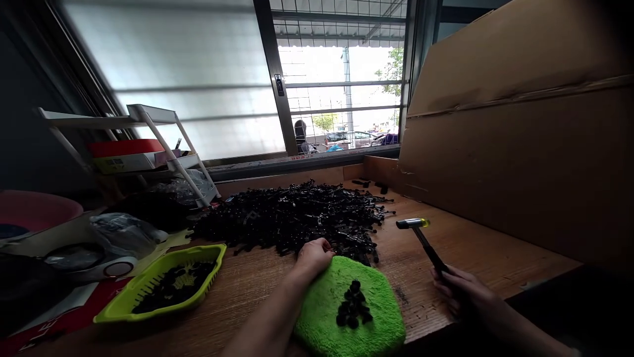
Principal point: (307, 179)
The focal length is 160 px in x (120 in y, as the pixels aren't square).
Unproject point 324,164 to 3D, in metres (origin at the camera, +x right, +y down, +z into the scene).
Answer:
(0.107, -0.119, 0.956)

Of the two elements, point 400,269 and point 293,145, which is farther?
point 293,145

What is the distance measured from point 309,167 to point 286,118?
0.37 metres

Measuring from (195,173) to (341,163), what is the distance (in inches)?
30.45

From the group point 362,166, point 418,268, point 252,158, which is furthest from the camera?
point 362,166

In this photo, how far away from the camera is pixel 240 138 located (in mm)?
873

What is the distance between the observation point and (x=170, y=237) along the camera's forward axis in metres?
0.57

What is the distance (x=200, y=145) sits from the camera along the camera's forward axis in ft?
2.77

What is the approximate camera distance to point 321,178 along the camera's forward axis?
1.00 meters

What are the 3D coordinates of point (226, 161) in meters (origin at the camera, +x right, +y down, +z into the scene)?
(-0.434, -0.132, 0.842)

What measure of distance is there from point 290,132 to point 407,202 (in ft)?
2.36

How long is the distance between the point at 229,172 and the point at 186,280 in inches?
23.79

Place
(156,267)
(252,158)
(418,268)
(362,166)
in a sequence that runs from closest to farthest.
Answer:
(418,268), (156,267), (252,158), (362,166)

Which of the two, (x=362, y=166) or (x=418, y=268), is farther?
(x=362, y=166)

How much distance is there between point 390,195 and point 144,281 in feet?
2.87

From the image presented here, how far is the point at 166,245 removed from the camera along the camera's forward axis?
53.3 cm

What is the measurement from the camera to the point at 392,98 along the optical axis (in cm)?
623.2

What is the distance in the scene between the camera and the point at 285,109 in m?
0.80

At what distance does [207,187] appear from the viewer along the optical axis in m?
0.76

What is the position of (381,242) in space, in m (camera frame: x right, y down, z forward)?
(0.201, 0.228, 0.422)

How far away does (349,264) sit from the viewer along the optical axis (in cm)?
34.5

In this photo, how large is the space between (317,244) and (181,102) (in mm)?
967
